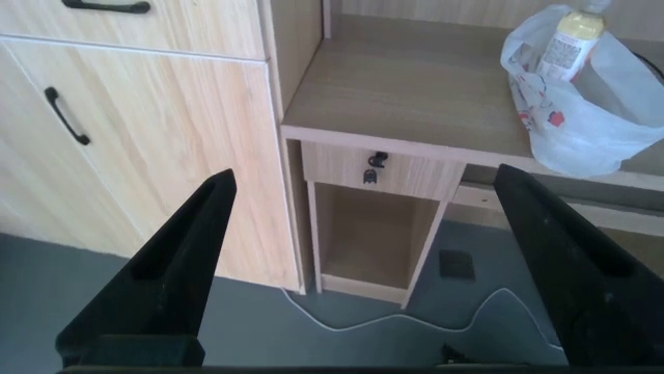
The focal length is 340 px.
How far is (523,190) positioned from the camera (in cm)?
11.1

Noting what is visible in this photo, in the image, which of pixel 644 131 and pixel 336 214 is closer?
pixel 644 131

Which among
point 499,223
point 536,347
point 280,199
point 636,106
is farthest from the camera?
point 499,223

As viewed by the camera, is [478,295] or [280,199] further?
[478,295]

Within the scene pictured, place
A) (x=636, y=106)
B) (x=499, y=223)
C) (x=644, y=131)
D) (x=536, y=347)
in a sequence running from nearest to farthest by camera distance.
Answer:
1. (x=644, y=131)
2. (x=636, y=106)
3. (x=536, y=347)
4. (x=499, y=223)

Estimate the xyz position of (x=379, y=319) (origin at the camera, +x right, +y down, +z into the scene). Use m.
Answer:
(0.139, 0.359, 0.982)

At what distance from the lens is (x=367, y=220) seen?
1.061 meters

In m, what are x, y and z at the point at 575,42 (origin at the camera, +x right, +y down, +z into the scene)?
(0.367, -0.229, 0.509)

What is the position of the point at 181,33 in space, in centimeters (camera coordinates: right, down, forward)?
(-20.0, -21.4, 45.2)

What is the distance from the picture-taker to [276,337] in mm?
950

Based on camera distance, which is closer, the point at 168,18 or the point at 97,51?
the point at 168,18

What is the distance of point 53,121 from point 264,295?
2.192 feet

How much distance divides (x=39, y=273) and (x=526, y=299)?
1.467 meters

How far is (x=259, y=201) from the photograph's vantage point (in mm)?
688

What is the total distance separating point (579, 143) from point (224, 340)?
923 millimetres

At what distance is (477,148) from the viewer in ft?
1.681

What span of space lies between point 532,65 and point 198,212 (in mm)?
637

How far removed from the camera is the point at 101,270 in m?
1.041

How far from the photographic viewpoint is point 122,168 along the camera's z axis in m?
0.689

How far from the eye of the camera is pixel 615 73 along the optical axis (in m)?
0.520

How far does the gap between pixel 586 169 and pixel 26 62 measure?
84.3 cm

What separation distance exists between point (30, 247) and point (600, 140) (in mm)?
1468

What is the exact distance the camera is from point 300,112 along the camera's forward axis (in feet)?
1.842
